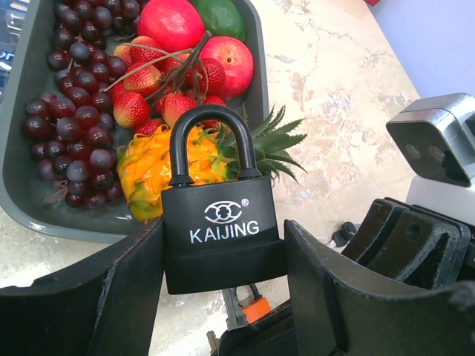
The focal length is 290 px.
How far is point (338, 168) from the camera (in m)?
0.449
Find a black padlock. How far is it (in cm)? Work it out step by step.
Location: (221, 233)
Edges: (198, 107), (229, 287)
Size in the image = √((229 − 198)² + (287 − 107)²) = 183 px
Real size ≈ 8.6 cm
Distance = focal length × real size / size in the image = 290 × 8.6 / 183 = 13.6 cm
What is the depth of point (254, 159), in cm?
14.4
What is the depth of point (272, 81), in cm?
45.2
